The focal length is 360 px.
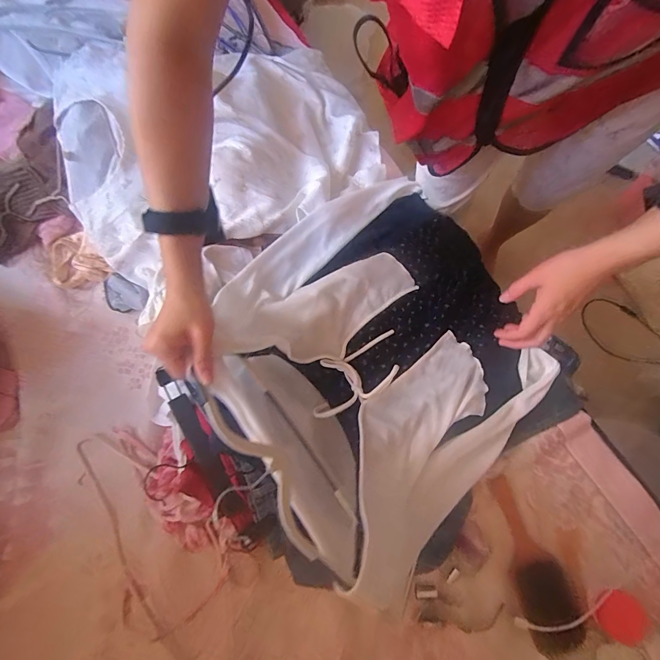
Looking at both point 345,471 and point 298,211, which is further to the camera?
point 298,211

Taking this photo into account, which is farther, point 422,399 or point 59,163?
point 59,163

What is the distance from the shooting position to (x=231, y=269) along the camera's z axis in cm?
62.9

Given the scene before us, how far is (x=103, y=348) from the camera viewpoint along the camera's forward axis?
0.624 metres

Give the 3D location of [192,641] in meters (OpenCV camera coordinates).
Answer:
(-0.195, 0.441, 0.506)

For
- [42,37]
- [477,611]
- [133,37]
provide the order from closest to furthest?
[133,37]
[477,611]
[42,37]

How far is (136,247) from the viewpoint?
0.626m

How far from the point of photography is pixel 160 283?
0.575 meters

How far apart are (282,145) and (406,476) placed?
62.9 centimetres

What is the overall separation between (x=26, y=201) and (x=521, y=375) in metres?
0.929

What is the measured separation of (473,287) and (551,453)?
301 millimetres

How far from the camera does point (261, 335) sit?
492 millimetres

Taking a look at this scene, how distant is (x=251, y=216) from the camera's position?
2.047 feet

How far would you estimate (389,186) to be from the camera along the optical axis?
0.680m

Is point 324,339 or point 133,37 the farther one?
point 324,339

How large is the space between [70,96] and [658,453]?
5.097ft

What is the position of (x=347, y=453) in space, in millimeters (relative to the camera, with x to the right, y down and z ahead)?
(24, 167, 482)

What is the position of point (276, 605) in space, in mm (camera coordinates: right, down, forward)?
(-81, 412, 535)

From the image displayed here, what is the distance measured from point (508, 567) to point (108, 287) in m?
0.814

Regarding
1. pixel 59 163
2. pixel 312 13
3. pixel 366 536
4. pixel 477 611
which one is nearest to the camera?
pixel 366 536

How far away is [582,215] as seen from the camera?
4.340 feet

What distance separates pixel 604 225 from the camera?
126.5 centimetres

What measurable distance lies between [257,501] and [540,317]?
448 mm
